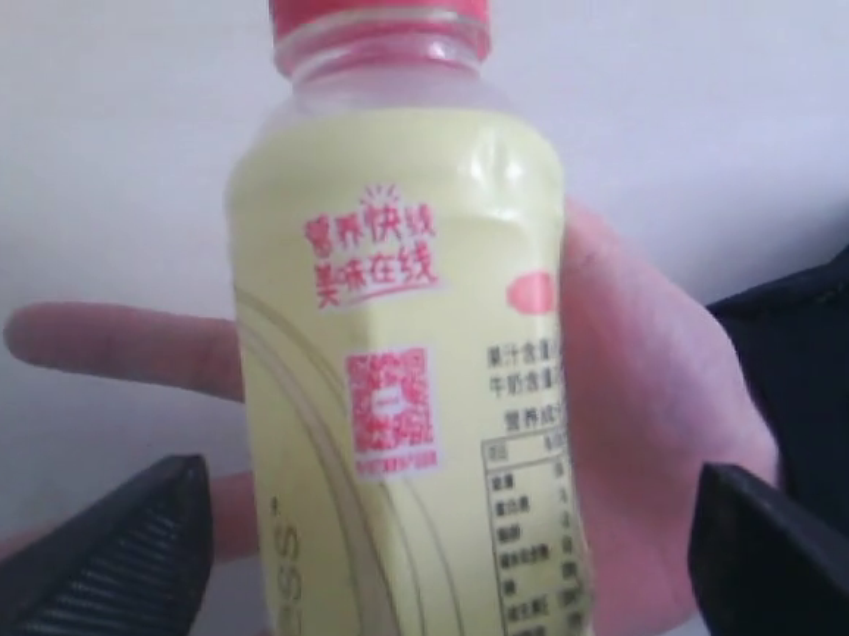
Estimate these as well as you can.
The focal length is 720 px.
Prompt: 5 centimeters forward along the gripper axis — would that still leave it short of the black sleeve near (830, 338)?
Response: yes

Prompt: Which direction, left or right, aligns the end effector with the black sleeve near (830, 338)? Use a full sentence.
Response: In this image, the black sleeve near (830, 338) sits on the gripper's right.

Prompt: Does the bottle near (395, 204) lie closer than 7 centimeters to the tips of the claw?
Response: yes

